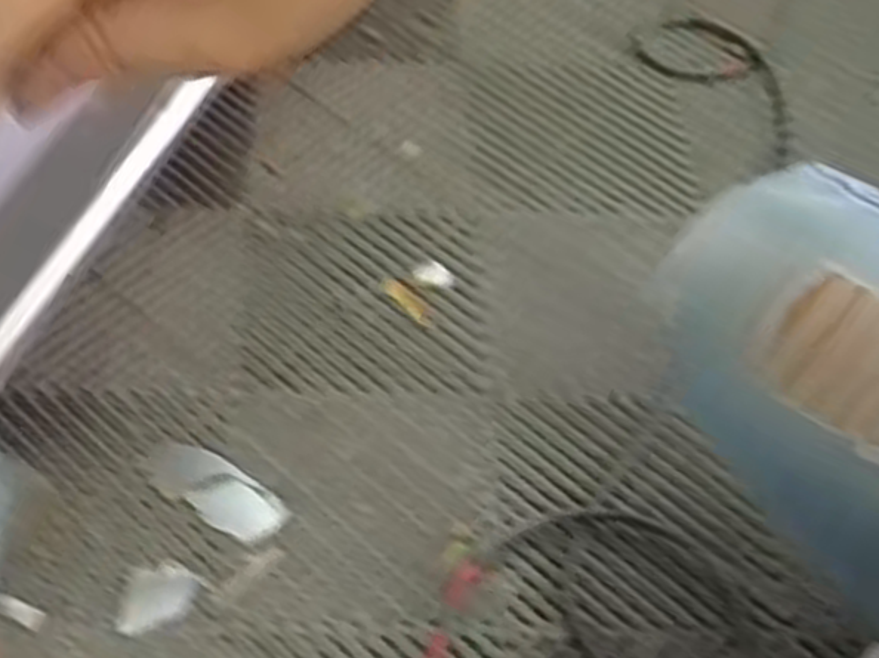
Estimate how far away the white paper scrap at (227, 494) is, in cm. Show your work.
Opposite edges: (154, 449), (276, 532)
True span ≈ 11.3 cm
Span in pixels = sqrt((276 - 154)^2 + (532 - 449)^2) = 148 px
Focal length ≈ 1170 px
Distance = focal length * true span / span in pixels = 1170 * 11.3 / 148 = 89.3 cm
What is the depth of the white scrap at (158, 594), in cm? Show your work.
Opposite edges: (120, 599), (196, 599)
True span ≈ 5.5 cm
Span in pixels = 196 - 120 = 76 px
Distance = focal length * true span / span in pixels = 1170 * 5.5 / 76 = 84.7 cm
